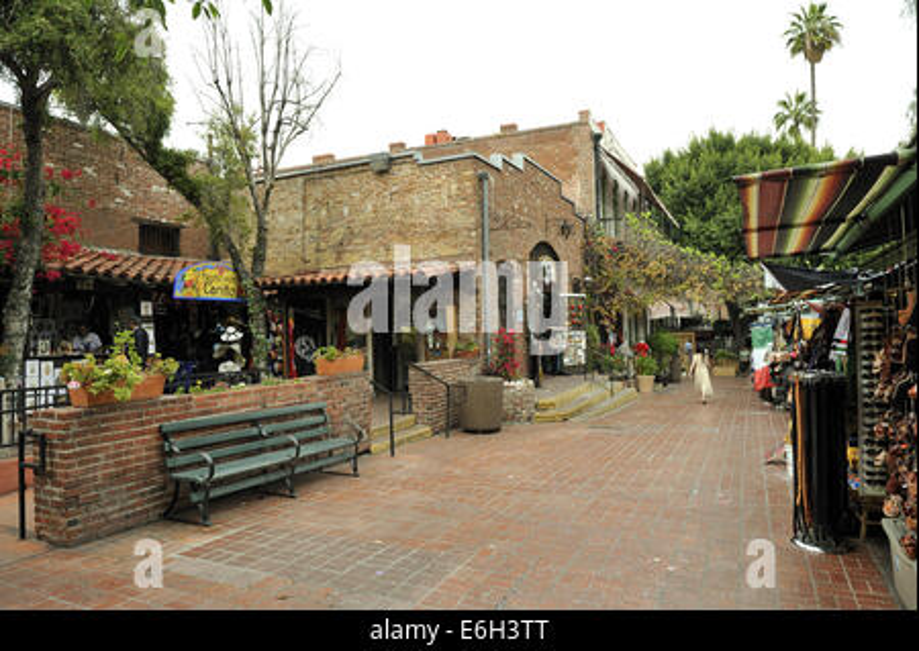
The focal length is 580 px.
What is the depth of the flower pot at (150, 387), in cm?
504.3
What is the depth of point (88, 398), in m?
4.570
